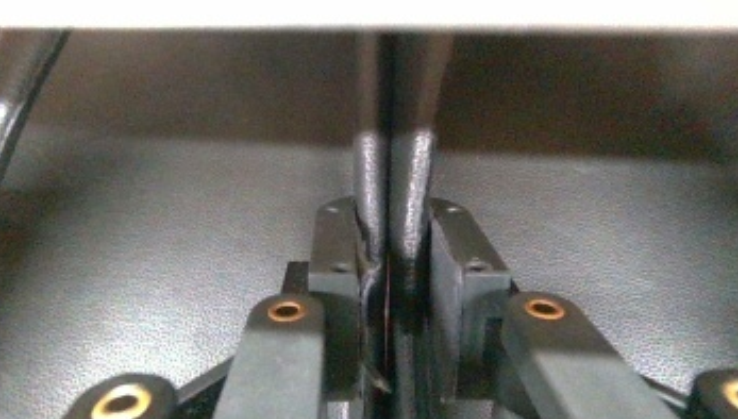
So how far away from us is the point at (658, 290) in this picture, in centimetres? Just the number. 11.4
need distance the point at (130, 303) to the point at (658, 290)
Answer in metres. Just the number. 0.134
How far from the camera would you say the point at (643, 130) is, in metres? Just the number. 0.127
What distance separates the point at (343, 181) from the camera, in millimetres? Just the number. 125
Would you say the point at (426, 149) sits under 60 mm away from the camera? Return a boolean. False
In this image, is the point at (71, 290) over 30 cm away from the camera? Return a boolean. False
